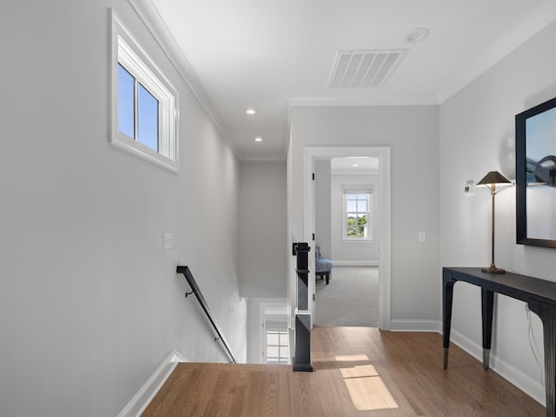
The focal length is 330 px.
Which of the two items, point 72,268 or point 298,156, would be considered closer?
point 72,268

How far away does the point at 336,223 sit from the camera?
9452mm

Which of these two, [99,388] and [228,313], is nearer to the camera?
[99,388]

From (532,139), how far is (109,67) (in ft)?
8.85

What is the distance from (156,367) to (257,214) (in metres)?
4.94

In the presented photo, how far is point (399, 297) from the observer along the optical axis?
369 centimetres

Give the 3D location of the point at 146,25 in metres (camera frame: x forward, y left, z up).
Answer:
(2.13, 0.87, 1.21)

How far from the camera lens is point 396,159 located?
12.2ft

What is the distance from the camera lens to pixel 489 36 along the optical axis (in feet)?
8.32

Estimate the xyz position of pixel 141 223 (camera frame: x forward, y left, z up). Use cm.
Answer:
(206, 88, -9)

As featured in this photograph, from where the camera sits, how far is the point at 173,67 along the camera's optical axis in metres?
2.70

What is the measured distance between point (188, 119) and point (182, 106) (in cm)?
21

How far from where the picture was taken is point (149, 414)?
1.95m

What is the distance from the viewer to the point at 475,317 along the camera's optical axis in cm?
299

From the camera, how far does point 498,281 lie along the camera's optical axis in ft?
7.05

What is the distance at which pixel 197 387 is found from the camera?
7.47 ft

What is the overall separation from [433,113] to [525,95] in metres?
1.35

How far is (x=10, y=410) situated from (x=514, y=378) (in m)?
3.06

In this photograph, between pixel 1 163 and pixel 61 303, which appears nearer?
pixel 1 163

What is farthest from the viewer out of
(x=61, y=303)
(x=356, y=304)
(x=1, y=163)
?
(x=356, y=304)

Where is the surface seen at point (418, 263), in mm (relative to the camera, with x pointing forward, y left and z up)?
(3692, -1573, -613)

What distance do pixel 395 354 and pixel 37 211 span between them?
9.85 ft

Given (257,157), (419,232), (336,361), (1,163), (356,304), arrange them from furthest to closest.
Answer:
(257,157) > (356,304) > (419,232) > (336,361) > (1,163)
